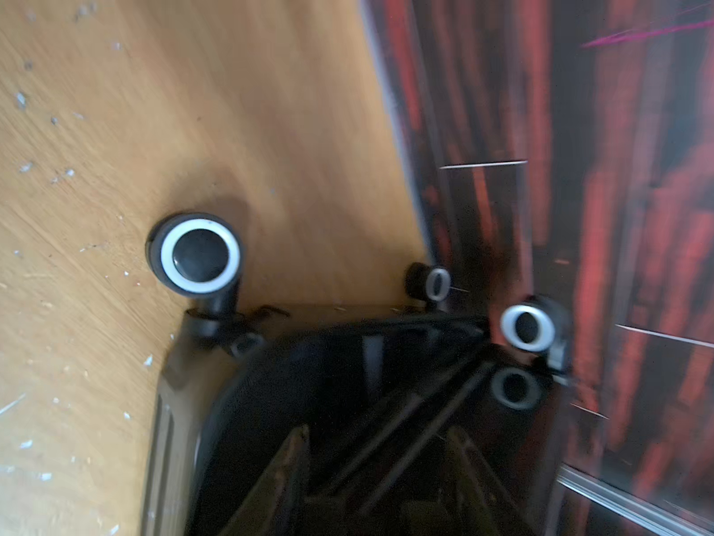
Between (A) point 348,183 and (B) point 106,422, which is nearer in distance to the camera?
(B) point 106,422

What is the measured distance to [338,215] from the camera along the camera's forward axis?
0.366 m

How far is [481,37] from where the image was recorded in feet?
1.000

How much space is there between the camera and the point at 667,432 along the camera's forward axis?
0.417 m

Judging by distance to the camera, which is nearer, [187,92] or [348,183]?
[187,92]

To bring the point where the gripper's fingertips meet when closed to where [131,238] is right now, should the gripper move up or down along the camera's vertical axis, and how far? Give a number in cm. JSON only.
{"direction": "up", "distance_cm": 7.0}

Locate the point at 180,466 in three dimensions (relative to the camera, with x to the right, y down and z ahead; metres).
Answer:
(-0.105, 0.111, 0.182)

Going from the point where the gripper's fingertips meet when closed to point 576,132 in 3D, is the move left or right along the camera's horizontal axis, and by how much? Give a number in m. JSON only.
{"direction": "right", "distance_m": 0.216}

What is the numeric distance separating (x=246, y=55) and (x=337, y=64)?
0.369 ft

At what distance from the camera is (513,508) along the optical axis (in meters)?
0.057

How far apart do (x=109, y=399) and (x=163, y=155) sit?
17.2cm

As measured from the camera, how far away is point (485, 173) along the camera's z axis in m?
0.380

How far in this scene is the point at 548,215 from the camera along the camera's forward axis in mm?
354

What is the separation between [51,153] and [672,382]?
64.8 centimetres

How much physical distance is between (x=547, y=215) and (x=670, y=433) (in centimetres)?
36.3

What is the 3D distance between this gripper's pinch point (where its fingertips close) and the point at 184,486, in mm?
143

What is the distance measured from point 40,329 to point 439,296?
1.407ft

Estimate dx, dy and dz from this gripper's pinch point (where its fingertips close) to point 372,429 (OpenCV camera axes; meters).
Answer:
(0.011, 0.086, 0.175)

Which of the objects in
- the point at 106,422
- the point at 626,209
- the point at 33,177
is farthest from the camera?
the point at 626,209

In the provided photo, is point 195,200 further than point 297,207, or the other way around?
point 297,207

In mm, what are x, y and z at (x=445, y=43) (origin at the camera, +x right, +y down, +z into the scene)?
(99, -234, 331)

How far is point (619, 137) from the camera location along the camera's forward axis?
0.272 meters

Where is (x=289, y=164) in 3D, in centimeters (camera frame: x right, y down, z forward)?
(-6.8, -9.9, 31.0)

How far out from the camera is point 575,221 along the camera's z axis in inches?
13.23

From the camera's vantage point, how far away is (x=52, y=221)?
0.624ft

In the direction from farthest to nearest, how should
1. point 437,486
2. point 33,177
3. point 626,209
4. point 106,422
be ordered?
point 626,209 > point 437,486 > point 106,422 > point 33,177

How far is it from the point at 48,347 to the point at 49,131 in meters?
0.124
